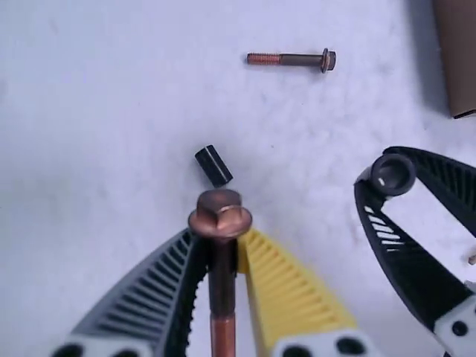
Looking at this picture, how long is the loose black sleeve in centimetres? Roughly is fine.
roughly 4 centimeters
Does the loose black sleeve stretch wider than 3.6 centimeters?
no
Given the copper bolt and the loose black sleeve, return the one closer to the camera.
the copper bolt
